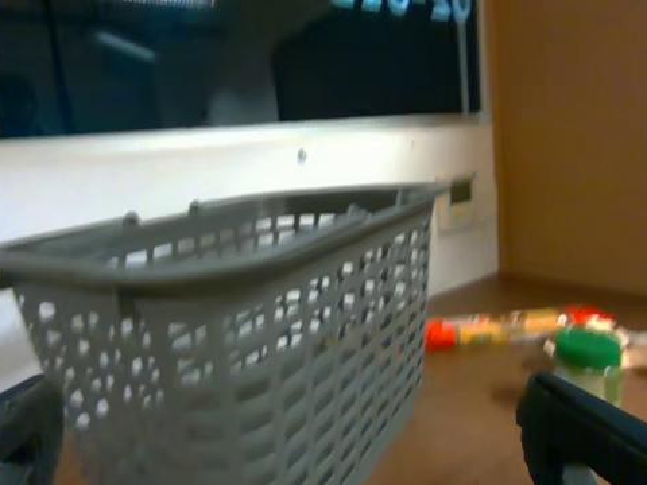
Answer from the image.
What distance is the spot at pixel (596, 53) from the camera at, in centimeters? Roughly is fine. I'd estimate 88 centimeters.
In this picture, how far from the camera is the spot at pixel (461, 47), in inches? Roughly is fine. About 41 inches.
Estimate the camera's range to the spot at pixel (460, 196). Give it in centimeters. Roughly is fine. About 100 centimeters.
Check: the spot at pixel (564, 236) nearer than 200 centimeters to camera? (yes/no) Yes
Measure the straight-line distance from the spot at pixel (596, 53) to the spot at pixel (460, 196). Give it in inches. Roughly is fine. approx 15 inches
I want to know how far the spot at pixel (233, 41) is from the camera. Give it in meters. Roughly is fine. The spot at pixel (233, 41) sits about 0.72 meters away.
